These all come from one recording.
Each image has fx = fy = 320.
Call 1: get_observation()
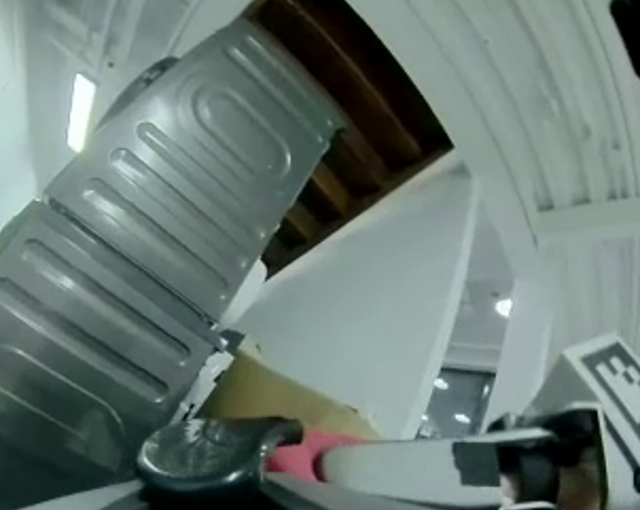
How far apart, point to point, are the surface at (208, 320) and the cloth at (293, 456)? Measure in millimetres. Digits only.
594
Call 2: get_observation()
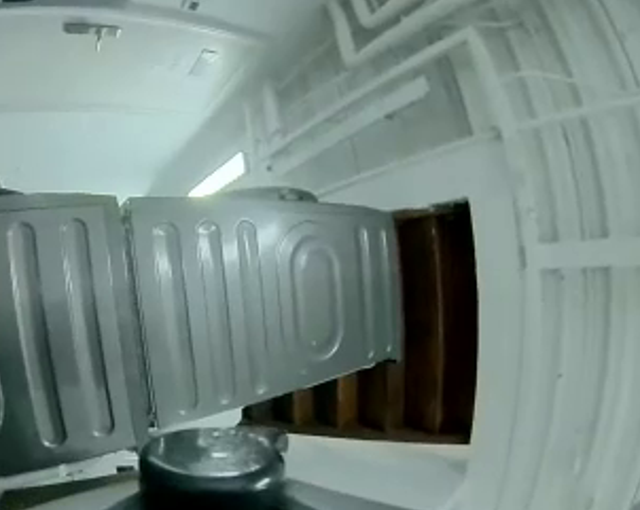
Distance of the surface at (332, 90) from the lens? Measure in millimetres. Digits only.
2116
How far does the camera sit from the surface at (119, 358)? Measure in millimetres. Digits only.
468
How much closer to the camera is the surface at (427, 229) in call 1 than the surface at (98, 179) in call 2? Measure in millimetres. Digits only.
1380
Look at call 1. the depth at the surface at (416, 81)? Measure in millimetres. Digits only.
1567
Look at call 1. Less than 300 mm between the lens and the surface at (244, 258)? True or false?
False.
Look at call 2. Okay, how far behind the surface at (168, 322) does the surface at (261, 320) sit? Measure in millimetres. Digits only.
155
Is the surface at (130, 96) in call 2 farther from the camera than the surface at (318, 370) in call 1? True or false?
True.
